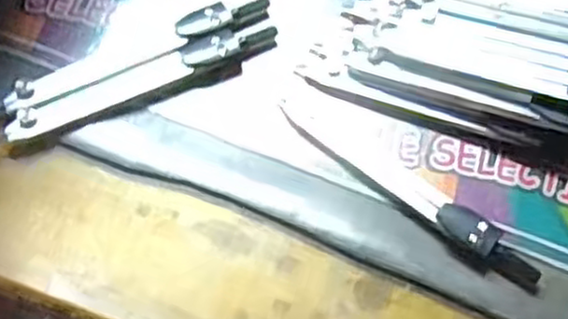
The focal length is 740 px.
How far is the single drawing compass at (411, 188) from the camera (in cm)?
27.3
